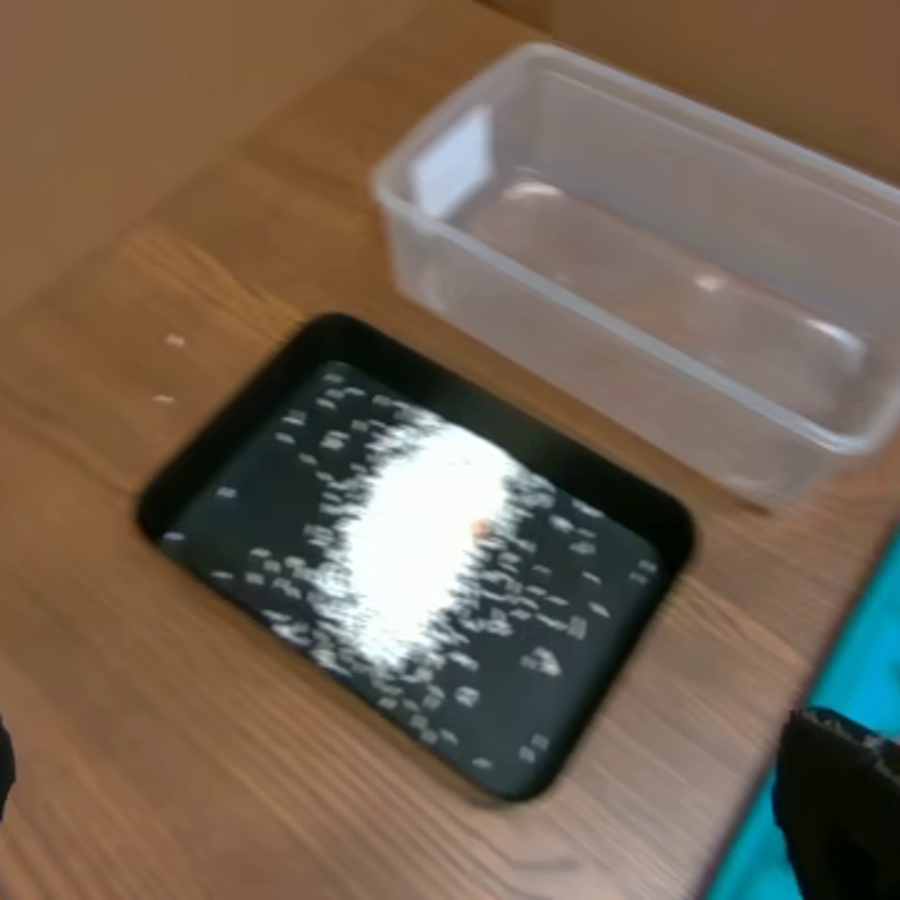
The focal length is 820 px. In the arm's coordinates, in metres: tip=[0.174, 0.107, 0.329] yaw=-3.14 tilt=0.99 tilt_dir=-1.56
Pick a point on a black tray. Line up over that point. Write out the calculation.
Black tray: pixel (506, 738)
Going straight down, the gripper lands at: (401, 884)
Gap right in the image ≈ 0.054 m
Gap up in the image ≈ 0.067 m
Image right, in the arm's axes = (cos(yaw), sin(yaw)) = (cos(-3.14), sin(-3.14)) = (-1.000, -0.002)
Image up, in the arm's axes = (-sin(yaw), cos(yaw)) = (0.002, -1.000)
Move = gap right × image right + gap up × image up = 0.054 × (-1.000, -0.002) + 0.067 × (0.002, -1.000) = (-0.054, -0.067) m
New position = tip + move = (0.174, 0.107) + (-0.054, -0.067) = (0.120, 0.040) m
Length of the move = √((-0.054)² + (-0.067)²) = 0.086 m
Lined up before moving (within 0.02 m)? 0.086 ≥ 0.02, so no
